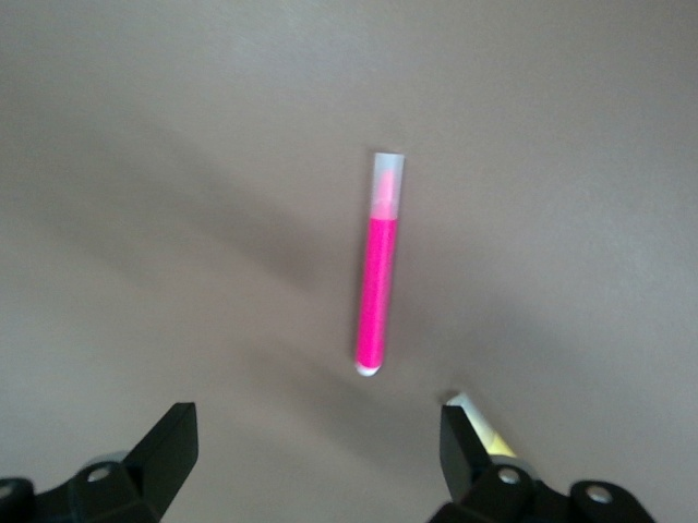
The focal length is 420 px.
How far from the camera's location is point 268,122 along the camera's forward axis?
0.230m

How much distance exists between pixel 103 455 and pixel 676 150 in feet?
1.353

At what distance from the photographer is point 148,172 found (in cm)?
23.9

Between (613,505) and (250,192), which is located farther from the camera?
(250,192)

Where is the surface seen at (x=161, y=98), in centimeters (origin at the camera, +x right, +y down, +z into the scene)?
(-10.3, -8.9, 22.7)

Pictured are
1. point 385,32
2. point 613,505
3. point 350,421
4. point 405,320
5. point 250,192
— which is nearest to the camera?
point 613,505

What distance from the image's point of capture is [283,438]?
0.289 m

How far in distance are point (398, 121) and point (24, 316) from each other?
263 millimetres

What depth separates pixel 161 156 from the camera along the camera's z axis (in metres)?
0.236

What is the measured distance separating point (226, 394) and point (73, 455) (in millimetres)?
127

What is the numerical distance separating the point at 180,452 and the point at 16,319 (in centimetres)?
21.1

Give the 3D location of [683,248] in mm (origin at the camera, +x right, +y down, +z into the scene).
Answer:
(193, -8, 243)

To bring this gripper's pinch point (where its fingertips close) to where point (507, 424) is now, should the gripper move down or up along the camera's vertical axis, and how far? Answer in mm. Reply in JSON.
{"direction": "down", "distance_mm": 48}

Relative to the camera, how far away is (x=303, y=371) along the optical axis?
0.274 meters

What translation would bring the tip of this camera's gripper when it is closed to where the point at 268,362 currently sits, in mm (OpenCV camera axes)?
(-43, 4, 109)

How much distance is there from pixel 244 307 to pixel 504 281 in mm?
159

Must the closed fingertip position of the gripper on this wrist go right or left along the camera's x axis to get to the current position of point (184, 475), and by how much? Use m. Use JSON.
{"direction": "left", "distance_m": 0.045}

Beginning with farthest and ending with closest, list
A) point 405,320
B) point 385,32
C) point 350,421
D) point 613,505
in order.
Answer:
point 350,421, point 405,320, point 385,32, point 613,505

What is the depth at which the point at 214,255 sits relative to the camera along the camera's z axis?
9.94 inches

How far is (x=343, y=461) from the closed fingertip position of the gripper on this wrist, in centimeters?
15.2

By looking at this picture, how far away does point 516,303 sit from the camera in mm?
255

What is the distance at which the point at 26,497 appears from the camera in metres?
0.099

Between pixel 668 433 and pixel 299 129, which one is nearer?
pixel 299 129

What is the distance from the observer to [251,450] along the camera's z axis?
293 millimetres

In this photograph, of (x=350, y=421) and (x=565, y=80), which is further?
(x=350, y=421)

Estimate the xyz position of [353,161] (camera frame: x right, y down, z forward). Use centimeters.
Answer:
(0.1, -5.6, 23.4)

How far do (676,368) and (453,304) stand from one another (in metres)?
0.151
